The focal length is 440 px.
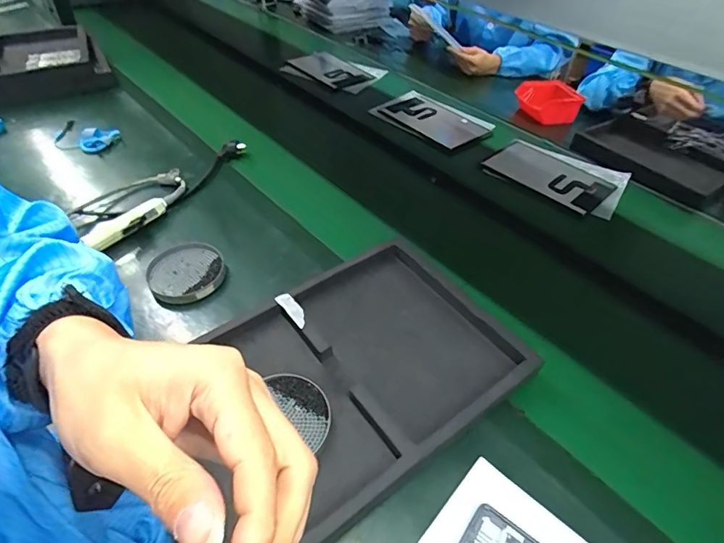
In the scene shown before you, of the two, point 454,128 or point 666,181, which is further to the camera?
point 454,128

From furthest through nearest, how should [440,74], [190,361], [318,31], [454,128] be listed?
[318,31]
[440,74]
[454,128]
[190,361]

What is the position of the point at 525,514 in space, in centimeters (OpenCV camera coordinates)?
(17.3, 25.7, 46.5)

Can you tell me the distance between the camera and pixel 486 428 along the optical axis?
520 mm

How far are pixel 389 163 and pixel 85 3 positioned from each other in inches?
56.52

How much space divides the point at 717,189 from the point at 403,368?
849mm

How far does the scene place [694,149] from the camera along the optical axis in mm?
1028

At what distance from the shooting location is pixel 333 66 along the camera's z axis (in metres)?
1.323

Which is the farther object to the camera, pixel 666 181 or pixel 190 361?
pixel 666 181

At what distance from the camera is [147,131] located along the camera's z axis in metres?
1.013

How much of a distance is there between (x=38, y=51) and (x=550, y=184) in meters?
1.316

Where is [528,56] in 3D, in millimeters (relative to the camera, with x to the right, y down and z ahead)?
(506, -653, 1336)

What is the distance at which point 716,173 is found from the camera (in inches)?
37.03

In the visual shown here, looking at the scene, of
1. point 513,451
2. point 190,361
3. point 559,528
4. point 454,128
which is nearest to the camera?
point 190,361

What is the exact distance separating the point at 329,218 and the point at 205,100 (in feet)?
1.888

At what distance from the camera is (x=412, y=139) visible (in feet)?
3.485

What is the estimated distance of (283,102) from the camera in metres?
1.248

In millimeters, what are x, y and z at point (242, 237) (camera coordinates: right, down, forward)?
(-210, -60, 774)

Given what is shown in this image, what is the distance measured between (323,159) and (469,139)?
1.281 ft

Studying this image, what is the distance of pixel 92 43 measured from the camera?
118.7 cm

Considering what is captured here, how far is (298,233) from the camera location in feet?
2.527

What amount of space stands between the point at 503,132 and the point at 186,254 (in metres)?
0.814

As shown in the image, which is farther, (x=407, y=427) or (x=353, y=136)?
(x=353, y=136)
